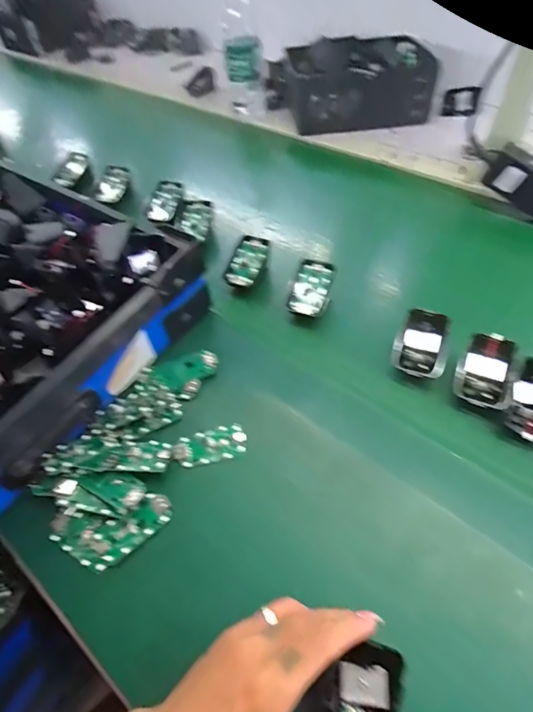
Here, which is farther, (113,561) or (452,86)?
(452,86)

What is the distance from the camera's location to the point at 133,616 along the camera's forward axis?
32.3 cm

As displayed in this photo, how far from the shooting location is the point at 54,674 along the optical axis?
500mm

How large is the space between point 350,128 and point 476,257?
308 millimetres

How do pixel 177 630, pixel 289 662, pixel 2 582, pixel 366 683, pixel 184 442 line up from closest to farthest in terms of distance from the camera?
pixel 289 662
pixel 366 683
pixel 177 630
pixel 184 442
pixel 2 582

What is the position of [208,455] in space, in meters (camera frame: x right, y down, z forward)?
(-0.053, 0.090, 0.374)

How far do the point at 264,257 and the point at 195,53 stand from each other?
3.174 feet

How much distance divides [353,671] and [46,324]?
360 millimetres

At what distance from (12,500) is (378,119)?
767 millimetres

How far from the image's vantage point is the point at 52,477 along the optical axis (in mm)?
354

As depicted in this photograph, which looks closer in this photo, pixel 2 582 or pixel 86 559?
pixel 86 559

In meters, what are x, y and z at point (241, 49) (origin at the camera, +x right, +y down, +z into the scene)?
(-0.045, -0.539, 0.724)

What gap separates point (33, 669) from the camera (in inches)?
17.03

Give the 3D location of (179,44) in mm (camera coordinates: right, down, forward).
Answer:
(-230, -827, 1094)

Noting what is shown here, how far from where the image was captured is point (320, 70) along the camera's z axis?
0.715m

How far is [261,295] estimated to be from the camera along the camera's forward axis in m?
0.504

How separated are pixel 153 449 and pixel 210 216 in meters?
0.349

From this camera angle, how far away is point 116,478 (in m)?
0.358

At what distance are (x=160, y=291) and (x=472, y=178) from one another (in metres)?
0.492

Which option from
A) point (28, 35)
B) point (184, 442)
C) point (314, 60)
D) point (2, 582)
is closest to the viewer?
point (184, 442)

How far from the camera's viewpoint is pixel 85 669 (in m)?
0.519

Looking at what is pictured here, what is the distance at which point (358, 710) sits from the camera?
0.848ft

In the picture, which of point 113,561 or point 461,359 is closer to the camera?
point 113,561
